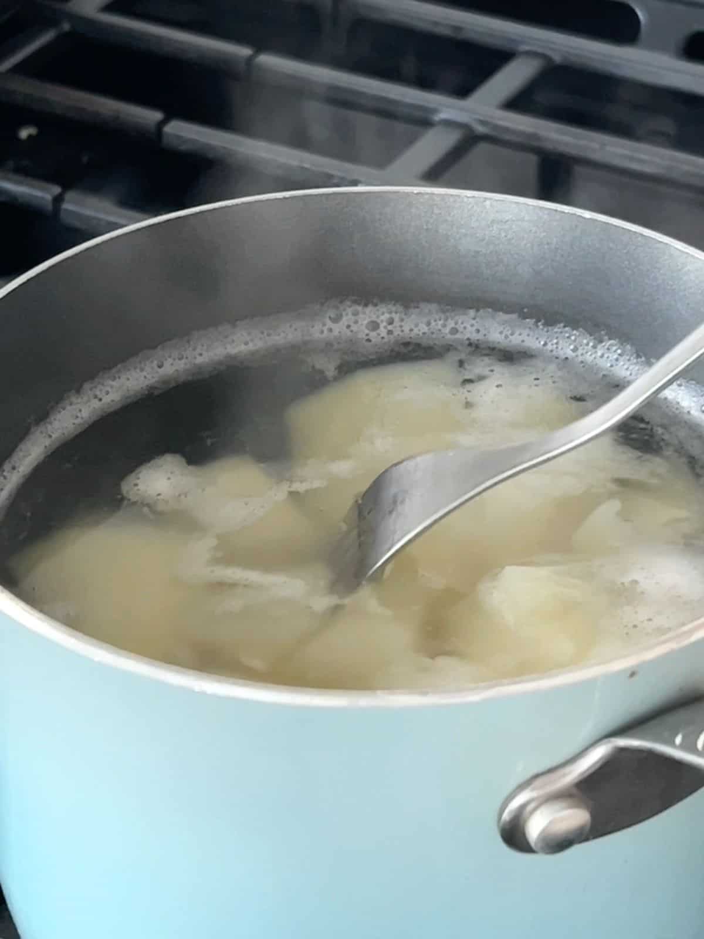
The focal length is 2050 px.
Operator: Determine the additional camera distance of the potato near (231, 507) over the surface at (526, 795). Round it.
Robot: approx. 11 centimetres
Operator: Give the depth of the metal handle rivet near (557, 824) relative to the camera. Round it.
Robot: approx. 40 centimetres
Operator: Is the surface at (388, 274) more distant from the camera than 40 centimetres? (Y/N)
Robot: Y
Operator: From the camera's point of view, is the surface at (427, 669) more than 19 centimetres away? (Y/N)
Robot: Y
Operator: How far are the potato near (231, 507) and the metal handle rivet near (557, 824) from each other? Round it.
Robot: approx. 15 centimetres
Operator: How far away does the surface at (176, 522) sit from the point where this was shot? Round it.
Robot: approx. 51 centimetres
